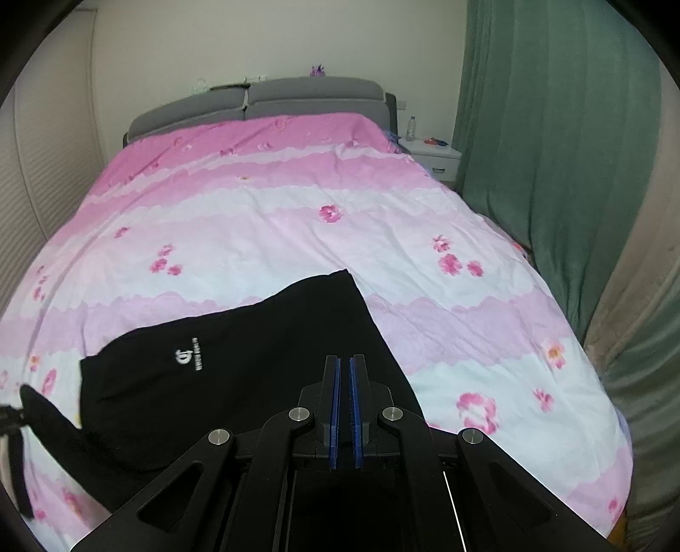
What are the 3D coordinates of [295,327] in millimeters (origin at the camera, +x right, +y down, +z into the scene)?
(-66, 48, 353)

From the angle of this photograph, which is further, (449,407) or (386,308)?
(386,308)

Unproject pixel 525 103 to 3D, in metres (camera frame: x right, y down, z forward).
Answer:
(0.980, -1.015, 0.865)

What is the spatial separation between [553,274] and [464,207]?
2.888 feet

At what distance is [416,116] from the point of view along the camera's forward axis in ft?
5.316

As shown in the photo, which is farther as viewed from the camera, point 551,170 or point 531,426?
point 551,170

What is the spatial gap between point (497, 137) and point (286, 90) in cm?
131.3

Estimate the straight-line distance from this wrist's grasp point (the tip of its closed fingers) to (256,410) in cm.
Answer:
20.7

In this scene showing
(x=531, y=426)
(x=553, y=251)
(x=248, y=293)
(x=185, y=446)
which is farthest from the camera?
(x=553, y=251)

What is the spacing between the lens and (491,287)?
43.9 cm

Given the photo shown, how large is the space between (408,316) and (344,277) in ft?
0.375

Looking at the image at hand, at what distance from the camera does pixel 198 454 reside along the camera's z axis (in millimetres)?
50

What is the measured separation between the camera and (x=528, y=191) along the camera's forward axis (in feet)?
3.620

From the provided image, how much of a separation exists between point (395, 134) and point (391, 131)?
0.047m

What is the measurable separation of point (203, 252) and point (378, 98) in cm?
154.8

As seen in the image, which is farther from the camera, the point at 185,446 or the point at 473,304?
the point at 473,304

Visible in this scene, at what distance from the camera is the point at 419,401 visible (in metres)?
0.308

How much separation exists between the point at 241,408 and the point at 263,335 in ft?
0.353

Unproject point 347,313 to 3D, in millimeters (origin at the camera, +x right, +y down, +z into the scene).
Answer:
(6, 30, 372)

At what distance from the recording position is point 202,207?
58.8cm

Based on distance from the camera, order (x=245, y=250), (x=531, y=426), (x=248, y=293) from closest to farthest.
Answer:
1. (x=531, y=426)
2. (x=248, y=293)
3. (x=245, y=250)

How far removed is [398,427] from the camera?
6.5 centimetres

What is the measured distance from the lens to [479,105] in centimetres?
120.6

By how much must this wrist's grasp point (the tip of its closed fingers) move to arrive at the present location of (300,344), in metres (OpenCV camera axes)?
(-0.058, 0.032, 0.209)

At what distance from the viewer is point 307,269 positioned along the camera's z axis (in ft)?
1.445

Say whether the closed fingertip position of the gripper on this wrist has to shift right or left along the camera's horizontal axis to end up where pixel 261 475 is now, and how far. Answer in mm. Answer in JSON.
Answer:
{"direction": "left", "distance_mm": 19}

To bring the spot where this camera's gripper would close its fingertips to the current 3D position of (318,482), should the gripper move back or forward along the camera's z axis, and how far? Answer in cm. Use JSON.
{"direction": "forward", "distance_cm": 9.6}
